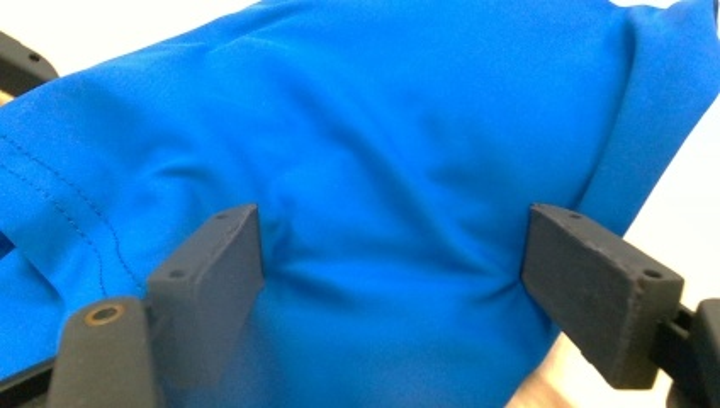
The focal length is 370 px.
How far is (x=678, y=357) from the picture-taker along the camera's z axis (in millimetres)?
61

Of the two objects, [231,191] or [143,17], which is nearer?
[231,191]

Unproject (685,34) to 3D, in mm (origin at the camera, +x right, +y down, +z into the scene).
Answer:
(91, -47, 103)

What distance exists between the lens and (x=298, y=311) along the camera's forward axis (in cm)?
8.9

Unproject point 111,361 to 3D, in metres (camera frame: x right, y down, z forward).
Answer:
(-0.033, 0.021, 0.049)

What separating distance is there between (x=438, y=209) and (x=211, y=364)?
63mm

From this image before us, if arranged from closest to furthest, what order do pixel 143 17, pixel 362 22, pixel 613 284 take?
pixel 613 284 → pixel 362 22 → pixel 143 17

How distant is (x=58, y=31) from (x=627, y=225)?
9.44 inches

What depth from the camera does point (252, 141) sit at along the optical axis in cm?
10.0

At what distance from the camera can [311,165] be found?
0.333 feet

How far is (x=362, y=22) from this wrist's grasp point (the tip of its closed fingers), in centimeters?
6.5

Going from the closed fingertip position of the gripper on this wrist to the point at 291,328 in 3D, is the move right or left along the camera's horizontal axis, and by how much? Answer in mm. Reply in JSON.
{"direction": "left", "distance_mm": 25}

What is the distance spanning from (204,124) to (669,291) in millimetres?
106

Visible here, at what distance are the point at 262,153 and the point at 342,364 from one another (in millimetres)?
57

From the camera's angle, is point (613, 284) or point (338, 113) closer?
point (613, 284)

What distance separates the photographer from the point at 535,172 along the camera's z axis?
9.9 cm

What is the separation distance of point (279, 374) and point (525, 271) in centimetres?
6.5

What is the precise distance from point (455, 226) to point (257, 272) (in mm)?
52

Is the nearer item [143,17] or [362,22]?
[362,22]

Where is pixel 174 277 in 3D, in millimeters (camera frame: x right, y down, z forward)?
(-31, 13, 62)

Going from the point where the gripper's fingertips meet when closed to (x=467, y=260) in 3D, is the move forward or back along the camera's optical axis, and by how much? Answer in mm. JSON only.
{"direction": "back", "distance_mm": 18}

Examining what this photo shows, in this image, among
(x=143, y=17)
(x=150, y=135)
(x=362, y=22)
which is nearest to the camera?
(x=150, y=135)

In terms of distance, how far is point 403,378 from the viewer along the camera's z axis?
84 mm

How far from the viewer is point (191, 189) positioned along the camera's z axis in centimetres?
9.3

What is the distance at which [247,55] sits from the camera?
0.11 meters

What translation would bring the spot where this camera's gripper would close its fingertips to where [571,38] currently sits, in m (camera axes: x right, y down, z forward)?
(0.056, -0.057, 0.000)

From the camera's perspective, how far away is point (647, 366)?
0.07 m
